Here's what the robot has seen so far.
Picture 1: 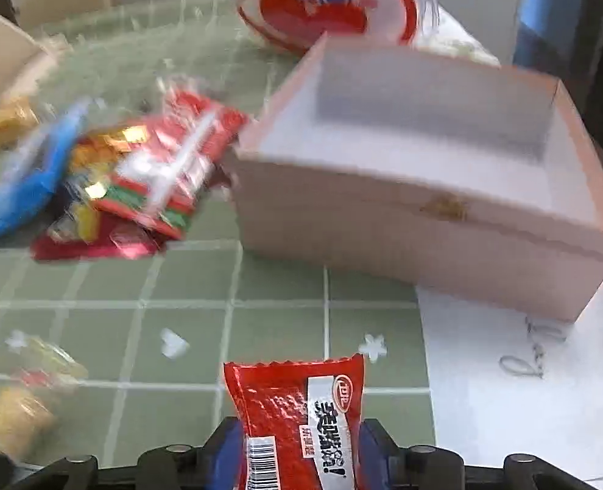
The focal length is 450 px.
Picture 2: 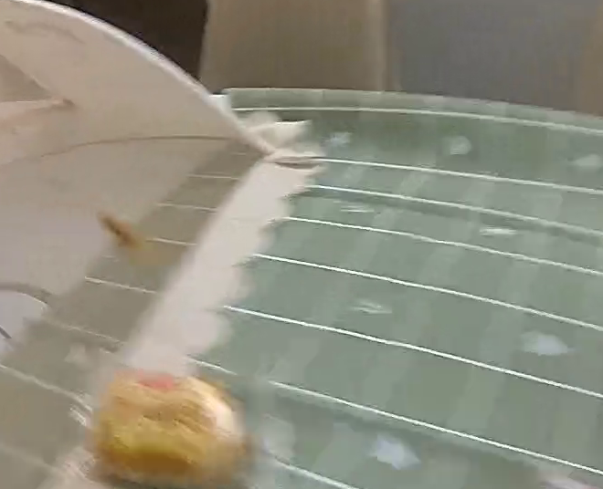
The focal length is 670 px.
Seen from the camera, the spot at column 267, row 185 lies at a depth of 51.3 centimetres.
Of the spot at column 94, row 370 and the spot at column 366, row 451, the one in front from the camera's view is the spot at column 366, row 451.
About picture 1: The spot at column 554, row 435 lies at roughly 17.7 centimetres from the camera.
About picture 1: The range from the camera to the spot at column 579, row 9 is 233.9 centimetres.
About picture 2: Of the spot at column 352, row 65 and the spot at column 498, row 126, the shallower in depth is the spot at column 498, row 126.
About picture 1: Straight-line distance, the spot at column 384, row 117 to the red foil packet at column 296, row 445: 31.0 centimetres.
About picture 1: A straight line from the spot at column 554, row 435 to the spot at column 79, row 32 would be 79.3 centimetres long.
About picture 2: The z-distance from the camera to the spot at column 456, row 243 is 42.6 centimetres.
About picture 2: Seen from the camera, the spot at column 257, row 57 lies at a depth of 108.6 centimetres.
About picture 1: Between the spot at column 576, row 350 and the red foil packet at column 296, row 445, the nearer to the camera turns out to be the red foil packet at column 296, row 445.
